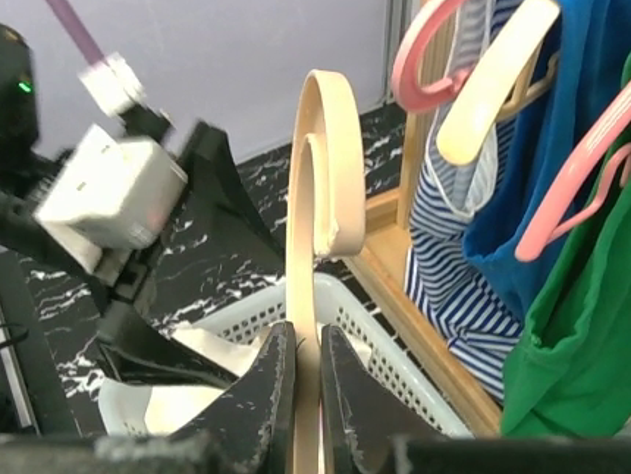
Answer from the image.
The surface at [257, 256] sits 38cm from the camera.
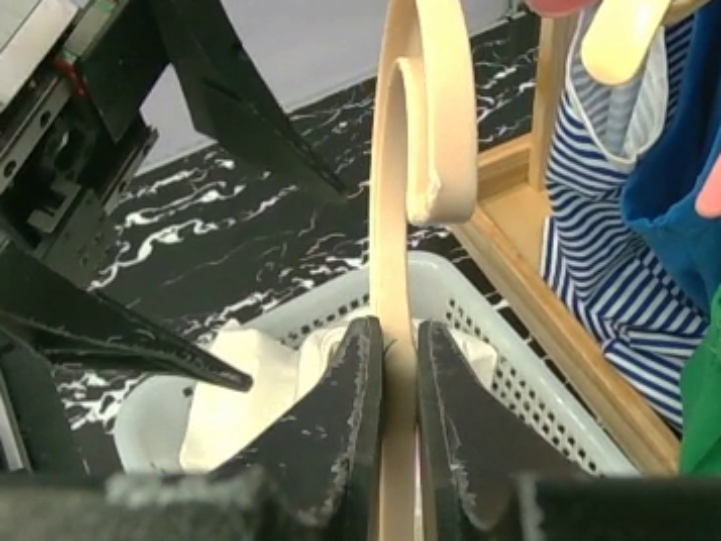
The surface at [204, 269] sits 75cm from the camera.
